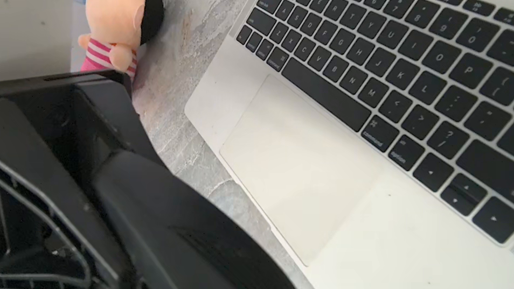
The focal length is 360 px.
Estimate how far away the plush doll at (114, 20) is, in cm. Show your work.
Real size: about 9.7 cm
Edge pixels: (86, 15), (159, 29)
Apparent size = sqrt((159 - 86)^2 + (29 - 15)^2) = 74 px
Depth = focal length * real size / apparent size = 360 * 9.7 / 74 = 47.2 cm
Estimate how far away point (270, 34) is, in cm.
34.6
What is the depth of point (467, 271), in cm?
19.4
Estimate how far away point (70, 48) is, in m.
0.157
